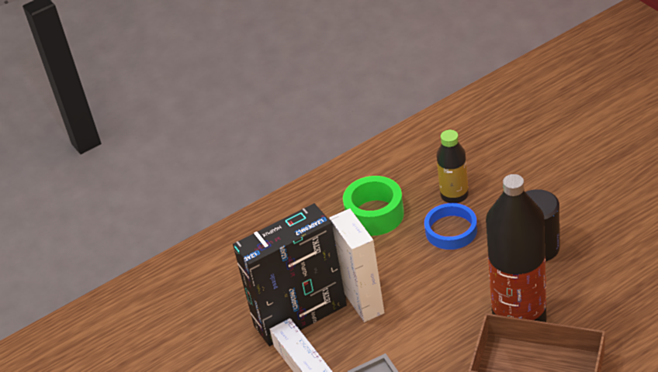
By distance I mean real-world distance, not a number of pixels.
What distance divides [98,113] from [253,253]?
1.906m

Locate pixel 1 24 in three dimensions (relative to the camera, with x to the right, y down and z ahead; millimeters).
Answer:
(-1071, -530, 4217)

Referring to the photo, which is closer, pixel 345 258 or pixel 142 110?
pixel 345 258

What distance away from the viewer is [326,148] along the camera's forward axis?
3560 mm

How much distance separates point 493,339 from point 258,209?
53.8 centimetres

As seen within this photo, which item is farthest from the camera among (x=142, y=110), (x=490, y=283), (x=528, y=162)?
(x=142, y=110)

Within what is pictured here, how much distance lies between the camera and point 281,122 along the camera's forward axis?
144.39 inches

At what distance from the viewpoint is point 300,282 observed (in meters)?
2.085

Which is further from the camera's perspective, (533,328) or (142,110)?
(142,110)

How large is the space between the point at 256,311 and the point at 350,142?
1.511 meters

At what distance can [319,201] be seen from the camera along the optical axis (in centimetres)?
237.4

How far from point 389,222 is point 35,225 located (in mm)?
1505

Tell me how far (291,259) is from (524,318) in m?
0.381

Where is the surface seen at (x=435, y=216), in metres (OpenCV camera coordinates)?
(0.190, 0.055, 2.292)

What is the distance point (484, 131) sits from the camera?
245.7 centimetres

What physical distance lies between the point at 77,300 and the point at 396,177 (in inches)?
24.52

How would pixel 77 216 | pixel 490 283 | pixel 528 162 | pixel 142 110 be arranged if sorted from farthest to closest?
pixel 142 110 → pixel 77 216 → pixel 528 162 → pixel 490 283

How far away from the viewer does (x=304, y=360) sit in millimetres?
2045

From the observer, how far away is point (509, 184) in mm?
1895

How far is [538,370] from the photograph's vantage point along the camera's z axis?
6.645 feet

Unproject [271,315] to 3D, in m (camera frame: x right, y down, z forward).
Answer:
(-0.094, 0.211, 2.094)

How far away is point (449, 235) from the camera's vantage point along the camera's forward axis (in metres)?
2.269

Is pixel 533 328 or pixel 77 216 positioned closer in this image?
pixel 533 328
